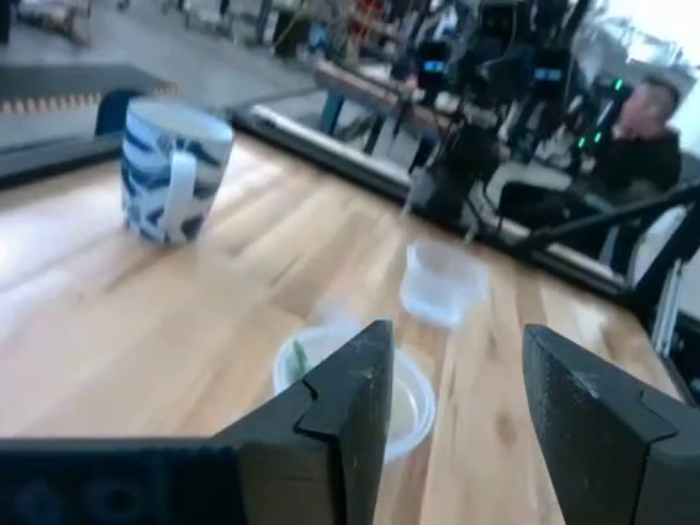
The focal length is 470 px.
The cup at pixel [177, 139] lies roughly 36.8cm from the fingertips.
